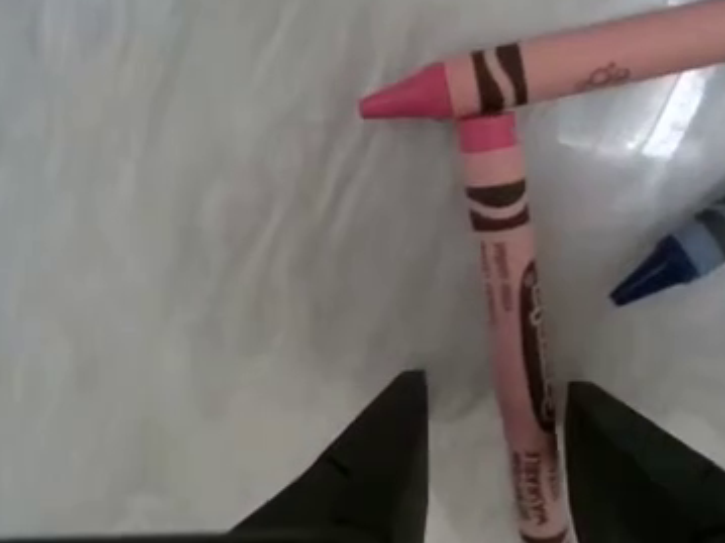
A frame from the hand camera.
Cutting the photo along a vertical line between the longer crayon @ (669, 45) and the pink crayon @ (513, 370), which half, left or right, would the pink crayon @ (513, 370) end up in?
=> left
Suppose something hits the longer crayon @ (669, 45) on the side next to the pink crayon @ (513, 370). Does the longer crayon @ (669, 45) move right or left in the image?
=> right
